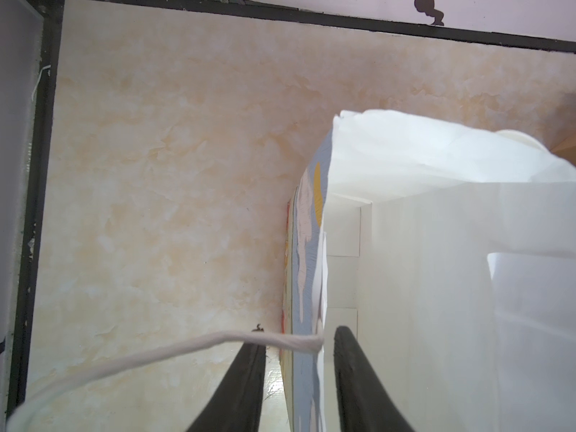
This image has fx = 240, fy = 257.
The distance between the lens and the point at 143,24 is 35 centimeters.
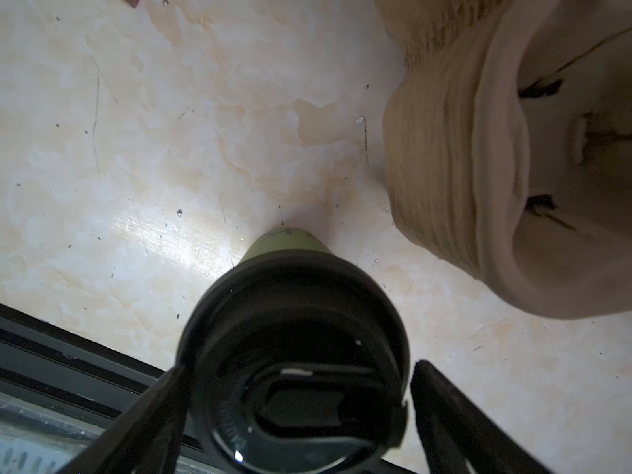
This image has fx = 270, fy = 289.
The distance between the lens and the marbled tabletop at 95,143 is 17 centimeters.
